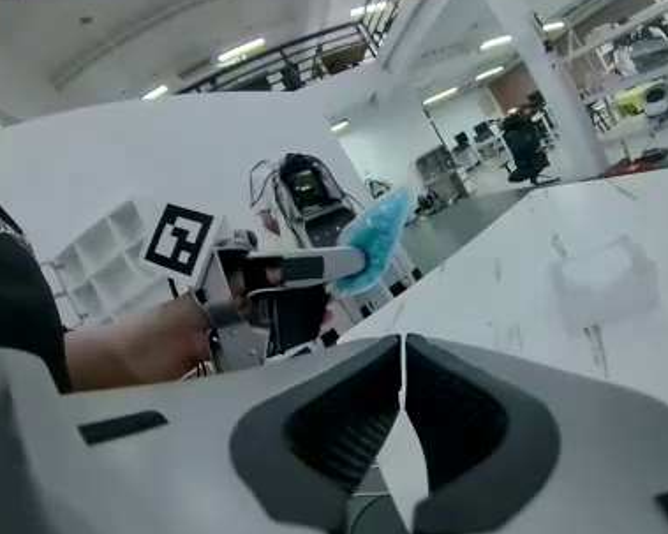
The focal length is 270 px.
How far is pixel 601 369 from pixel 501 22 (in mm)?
2853

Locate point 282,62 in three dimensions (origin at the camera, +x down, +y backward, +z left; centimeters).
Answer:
(-328.5, -368.8, 103.3)

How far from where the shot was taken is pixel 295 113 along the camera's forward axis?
213.7cm

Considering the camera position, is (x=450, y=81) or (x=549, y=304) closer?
(x=549, y=304)

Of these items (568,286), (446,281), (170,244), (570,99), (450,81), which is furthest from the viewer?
(450,81)

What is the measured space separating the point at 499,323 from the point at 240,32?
23.974 feet

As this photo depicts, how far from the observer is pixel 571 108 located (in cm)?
137.8

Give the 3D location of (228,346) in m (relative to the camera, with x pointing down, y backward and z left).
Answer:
(0.067, -0.230, 0.089)

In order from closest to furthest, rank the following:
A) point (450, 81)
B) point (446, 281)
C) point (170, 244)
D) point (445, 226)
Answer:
1. point (170, 244)
2. point (446, 281)
3. point (445, 226)
4. point (450, 81)

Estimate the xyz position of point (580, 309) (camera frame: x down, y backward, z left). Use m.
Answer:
(0.069, -0.241, -0.290)

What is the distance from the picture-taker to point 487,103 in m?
4.34

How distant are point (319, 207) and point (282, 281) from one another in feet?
4.10

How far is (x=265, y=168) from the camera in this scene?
2.20 m

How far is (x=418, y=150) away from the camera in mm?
4577

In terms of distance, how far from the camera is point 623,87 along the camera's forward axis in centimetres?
97.1

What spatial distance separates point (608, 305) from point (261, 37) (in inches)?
300.63

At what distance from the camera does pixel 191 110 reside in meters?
2.03

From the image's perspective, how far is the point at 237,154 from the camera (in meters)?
2.15

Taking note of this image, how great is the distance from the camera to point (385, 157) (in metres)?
4.54

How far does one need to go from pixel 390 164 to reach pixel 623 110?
397.6 centimetres

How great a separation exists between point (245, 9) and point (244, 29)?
0.57 metres

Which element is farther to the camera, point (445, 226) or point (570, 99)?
point (445, 226)

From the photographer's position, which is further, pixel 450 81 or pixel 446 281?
pixel 450 81
